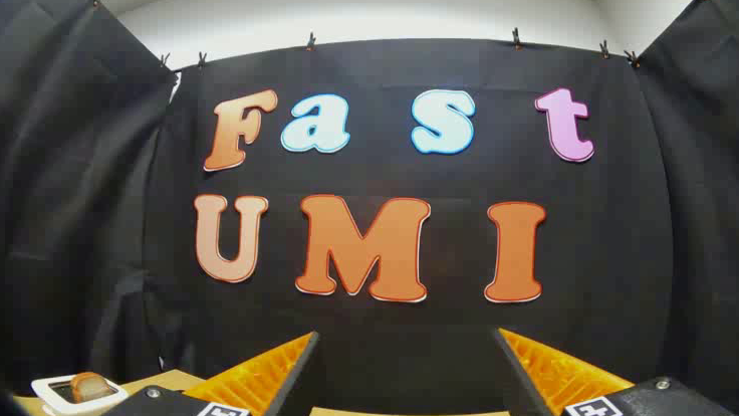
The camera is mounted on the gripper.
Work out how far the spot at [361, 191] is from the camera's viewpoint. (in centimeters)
Depth: 92.7 cm.

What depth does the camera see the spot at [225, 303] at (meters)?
I'd estimate 0.942 m.

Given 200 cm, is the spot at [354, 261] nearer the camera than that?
yes

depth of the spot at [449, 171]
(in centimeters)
Estimated at 89.5 cm.

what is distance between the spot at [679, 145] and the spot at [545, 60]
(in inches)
Best guess: 22.9 in.

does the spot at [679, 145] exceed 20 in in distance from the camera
yes

